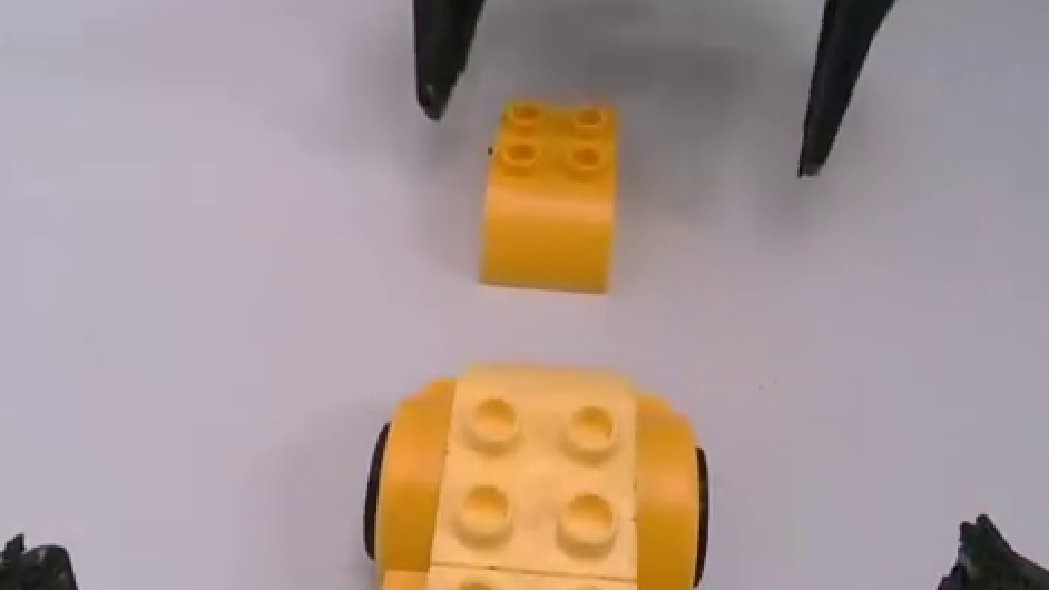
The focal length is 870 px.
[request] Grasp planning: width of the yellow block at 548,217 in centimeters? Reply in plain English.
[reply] Maybe 3.1 cm.
